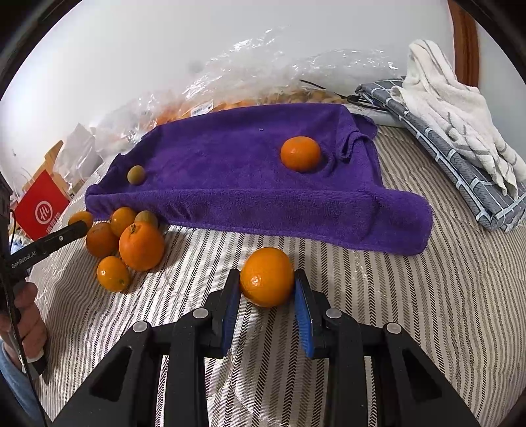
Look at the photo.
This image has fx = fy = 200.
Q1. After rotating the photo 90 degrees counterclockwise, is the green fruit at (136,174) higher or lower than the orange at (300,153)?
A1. lower

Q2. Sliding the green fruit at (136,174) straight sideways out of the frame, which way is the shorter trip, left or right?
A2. left

